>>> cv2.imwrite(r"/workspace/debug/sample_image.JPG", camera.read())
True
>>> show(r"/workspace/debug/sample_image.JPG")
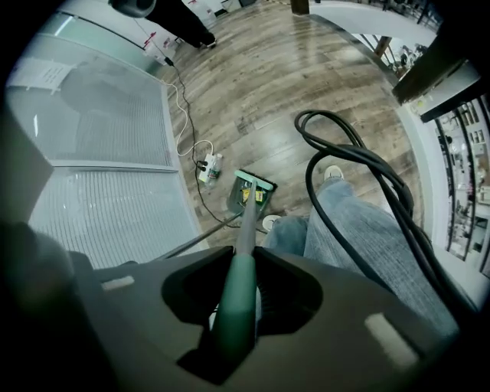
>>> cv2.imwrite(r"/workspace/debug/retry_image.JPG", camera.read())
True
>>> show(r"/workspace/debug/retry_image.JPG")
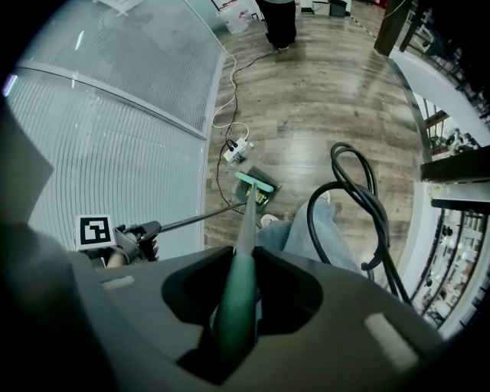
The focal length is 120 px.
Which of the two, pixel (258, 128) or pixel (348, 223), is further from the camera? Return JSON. {"result": "pixel (258, 128)"}
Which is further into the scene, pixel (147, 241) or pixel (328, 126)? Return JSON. {"result": "pixel (328, 126)"}
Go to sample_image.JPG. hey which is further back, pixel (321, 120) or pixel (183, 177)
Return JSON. {"result": "pixel (183, 177)"}
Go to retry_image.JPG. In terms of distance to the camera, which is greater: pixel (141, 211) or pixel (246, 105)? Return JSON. {"result": "pixel (246, 105)"}
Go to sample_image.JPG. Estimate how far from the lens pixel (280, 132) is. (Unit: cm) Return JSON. {"result_cm": 66.5}
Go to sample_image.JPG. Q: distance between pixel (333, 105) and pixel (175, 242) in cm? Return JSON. {"result_cm": 140.4}
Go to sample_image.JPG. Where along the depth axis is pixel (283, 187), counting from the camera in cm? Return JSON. {"result_cm": 68.9}
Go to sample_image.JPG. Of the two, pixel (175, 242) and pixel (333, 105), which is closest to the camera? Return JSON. {"result": "pixel (333, 105)"}
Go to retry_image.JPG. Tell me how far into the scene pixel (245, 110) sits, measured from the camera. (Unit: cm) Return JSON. {"result_cm": 88.3}
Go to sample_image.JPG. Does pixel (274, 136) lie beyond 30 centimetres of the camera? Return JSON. {"result": true}
